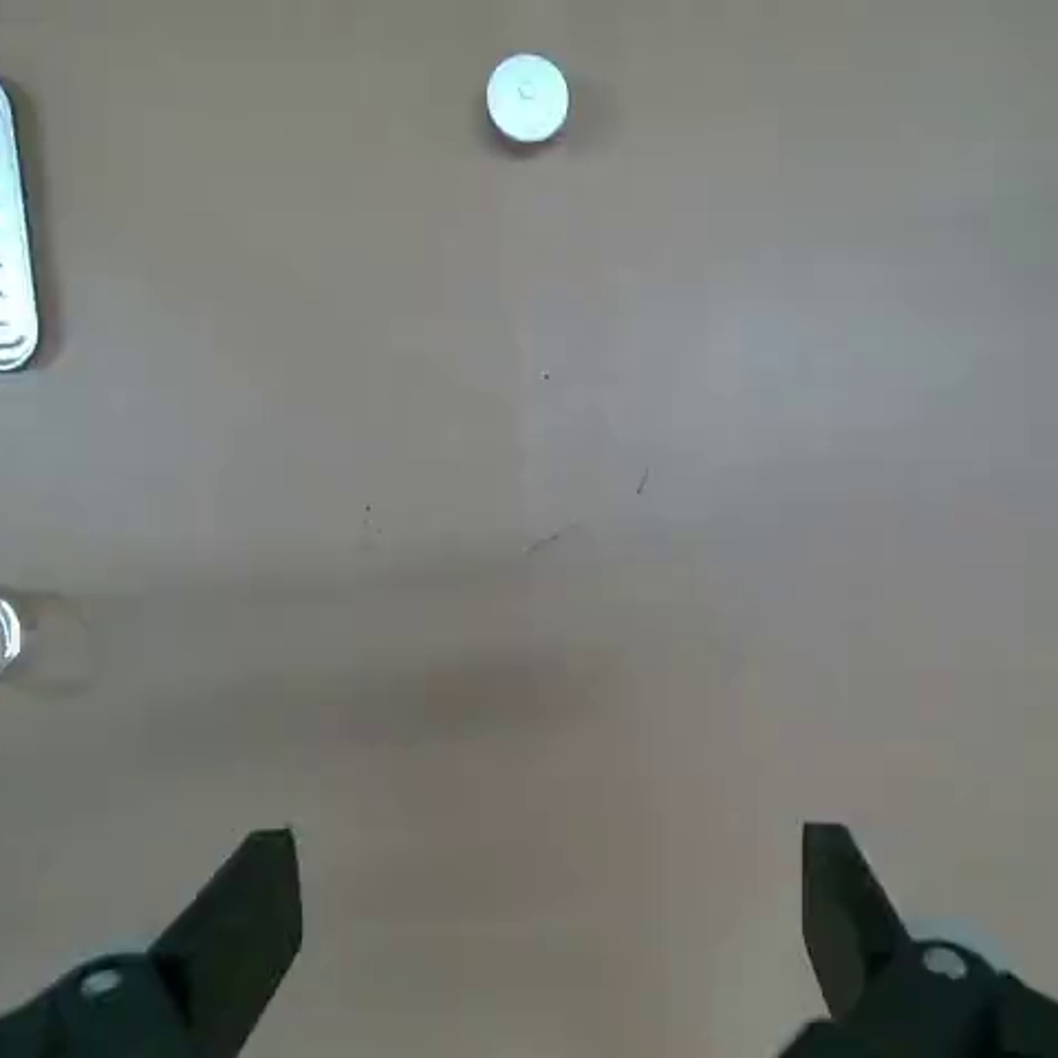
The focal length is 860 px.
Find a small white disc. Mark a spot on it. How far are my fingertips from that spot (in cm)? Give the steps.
Where the fingertips would meet: at (557, 831), depth: about 15.6 cm
Small white disc: at (525, 93), depth: about 53.6 cm
Ahead = object depth - fingertip depth = 53.6 - 15.6 = 38.0 cm
Right of the fingertips: about -4.1 cm
Down from the fingertips: about -33.2 cm
Straight-line distance = sqrt(ahead^2 + right^2 + down^2) = sqrt(38.0^2 + (-4.1)^2 + (-33.2)^2) = 50.6 cm
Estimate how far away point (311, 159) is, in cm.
57.8
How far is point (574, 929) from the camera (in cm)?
62.9
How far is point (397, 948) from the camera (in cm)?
63.2
